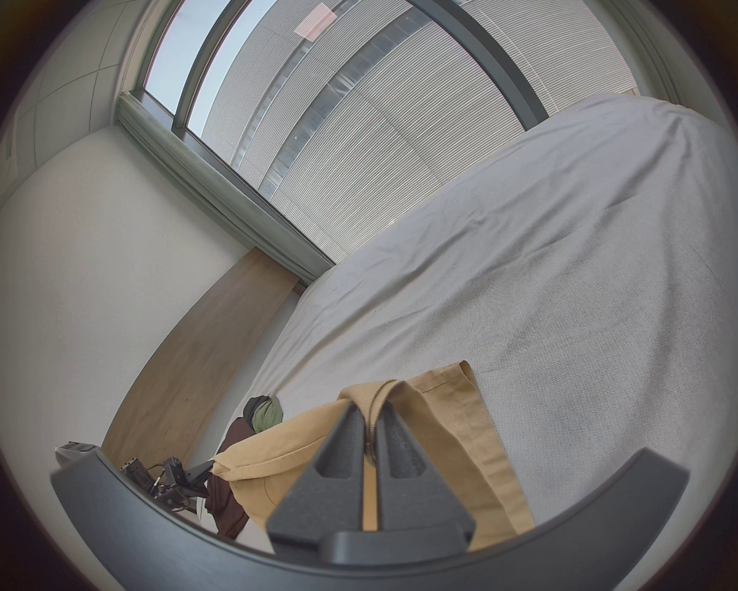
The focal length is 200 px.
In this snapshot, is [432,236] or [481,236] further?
[432,236]

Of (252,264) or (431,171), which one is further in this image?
(252,264)

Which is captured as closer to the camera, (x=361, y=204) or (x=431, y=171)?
(x=431, y=171)

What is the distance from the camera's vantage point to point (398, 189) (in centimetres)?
96.0

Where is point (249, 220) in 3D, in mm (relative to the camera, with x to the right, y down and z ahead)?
(-722, -461, 1065)

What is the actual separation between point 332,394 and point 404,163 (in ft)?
3.329

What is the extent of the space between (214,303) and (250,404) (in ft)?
2.285

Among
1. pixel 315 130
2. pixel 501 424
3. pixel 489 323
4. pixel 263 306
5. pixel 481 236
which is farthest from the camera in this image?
pixel 263 306

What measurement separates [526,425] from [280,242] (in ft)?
4.311

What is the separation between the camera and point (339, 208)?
1.096 metres

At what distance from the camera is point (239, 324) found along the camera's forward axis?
98.2cm

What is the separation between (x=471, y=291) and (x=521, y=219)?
17.4cm

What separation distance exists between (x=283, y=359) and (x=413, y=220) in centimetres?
73.5

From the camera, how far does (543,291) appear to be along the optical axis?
0.189 meters

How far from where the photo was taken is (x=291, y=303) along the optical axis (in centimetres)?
130.0

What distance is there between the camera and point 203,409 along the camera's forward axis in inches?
26.63

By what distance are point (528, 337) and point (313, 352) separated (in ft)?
1.673

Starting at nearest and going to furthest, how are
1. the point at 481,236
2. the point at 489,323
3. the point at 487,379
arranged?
the point at 487,379 → the point at 489,323 → the point at 481,236

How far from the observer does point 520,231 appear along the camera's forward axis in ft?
0.896

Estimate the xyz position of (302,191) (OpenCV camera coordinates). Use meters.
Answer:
(-0.381, -0.616, 1.061)

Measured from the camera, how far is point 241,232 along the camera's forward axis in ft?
3.777

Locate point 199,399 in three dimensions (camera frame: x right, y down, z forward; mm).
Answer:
(-782, 485, 685)

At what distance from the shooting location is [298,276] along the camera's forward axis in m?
1.364
